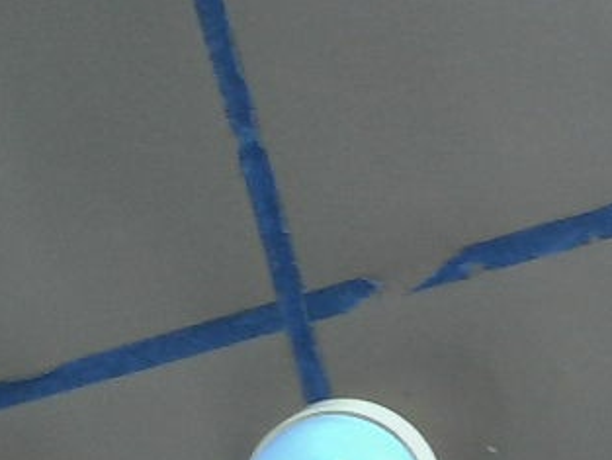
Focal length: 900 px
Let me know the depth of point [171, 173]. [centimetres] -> 31.6 centimetres from the camera.
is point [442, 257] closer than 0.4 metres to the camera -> yes
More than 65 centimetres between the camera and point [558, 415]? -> no
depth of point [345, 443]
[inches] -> Somewhere near 10.4 inches.
